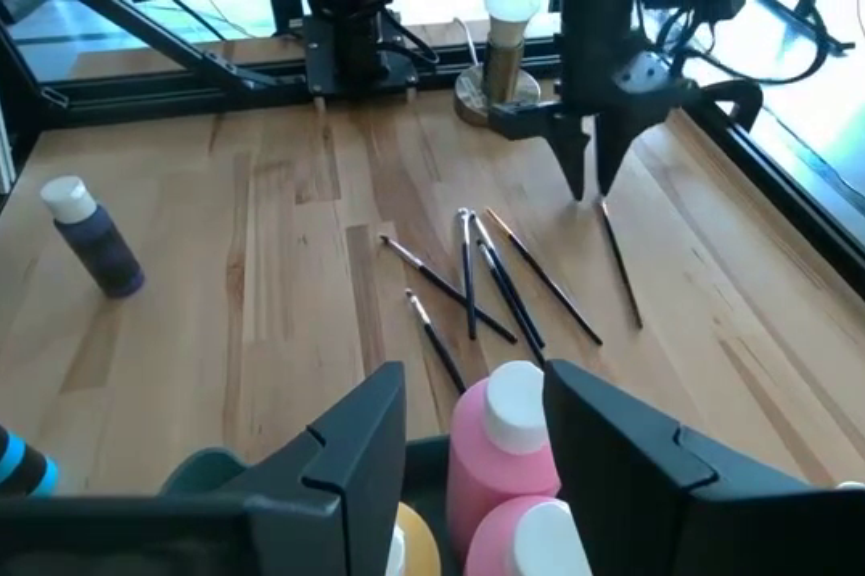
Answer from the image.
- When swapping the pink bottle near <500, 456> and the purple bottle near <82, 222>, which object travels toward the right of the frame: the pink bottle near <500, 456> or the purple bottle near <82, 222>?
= the purple bottle
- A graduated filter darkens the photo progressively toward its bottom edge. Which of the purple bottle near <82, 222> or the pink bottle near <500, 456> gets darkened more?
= the pink bottle
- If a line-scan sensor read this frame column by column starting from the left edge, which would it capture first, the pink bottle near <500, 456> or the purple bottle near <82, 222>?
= the purple bottle
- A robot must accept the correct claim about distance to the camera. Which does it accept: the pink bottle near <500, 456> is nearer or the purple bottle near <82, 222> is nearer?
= the pink bottle is nearer
